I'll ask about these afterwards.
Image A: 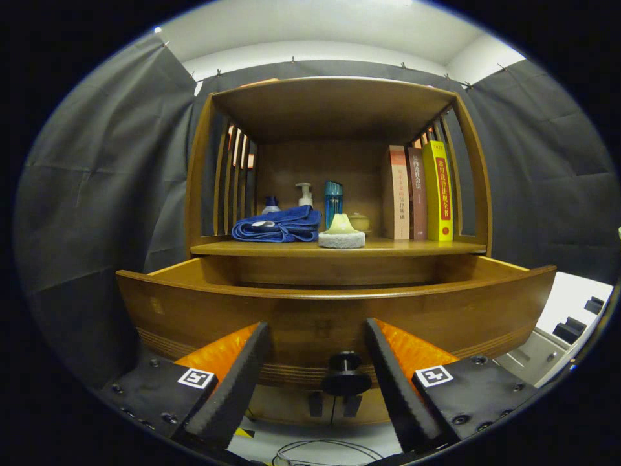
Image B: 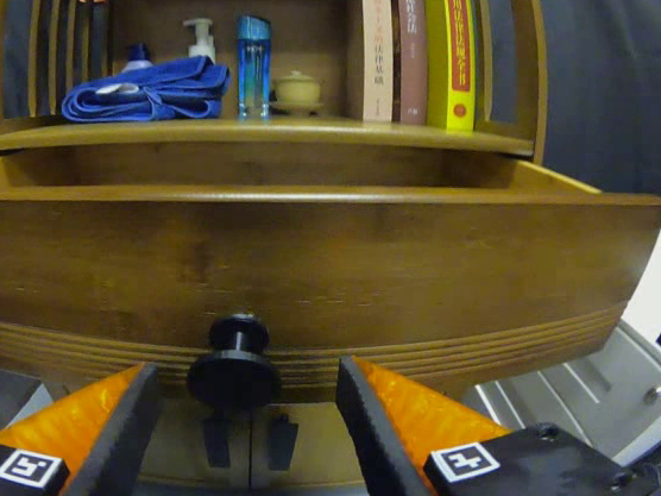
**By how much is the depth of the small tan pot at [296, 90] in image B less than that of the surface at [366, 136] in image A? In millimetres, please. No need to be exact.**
90

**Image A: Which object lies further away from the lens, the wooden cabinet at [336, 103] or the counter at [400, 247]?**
wooden cabinet

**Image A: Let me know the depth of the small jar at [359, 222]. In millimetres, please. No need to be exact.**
599

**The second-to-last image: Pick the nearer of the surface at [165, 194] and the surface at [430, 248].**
surface at [430, 248]

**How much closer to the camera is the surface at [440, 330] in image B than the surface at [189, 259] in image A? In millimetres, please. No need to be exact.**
150

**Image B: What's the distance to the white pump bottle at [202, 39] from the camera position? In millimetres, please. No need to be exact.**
533

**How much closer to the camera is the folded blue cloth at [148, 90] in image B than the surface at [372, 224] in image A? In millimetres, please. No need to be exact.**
321

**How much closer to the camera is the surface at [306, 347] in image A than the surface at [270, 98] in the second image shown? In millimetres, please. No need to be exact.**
449

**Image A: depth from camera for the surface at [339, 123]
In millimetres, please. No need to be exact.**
562

